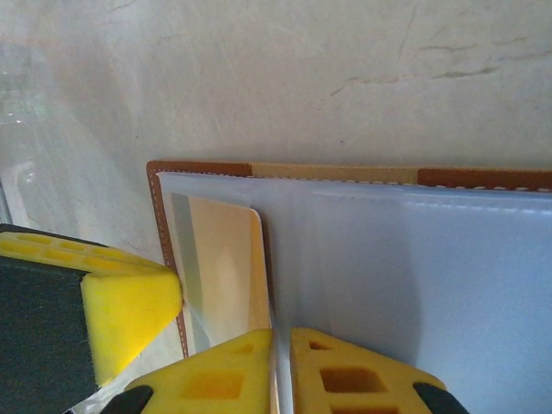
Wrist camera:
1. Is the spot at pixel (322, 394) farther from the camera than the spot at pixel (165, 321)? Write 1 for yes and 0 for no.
0
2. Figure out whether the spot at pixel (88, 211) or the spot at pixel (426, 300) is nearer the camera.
The spot at pixel (426, 300)
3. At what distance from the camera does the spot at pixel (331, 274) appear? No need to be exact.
3 inches
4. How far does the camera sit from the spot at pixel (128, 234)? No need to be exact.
7 inches
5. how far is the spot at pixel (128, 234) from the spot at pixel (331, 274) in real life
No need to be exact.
5 inches
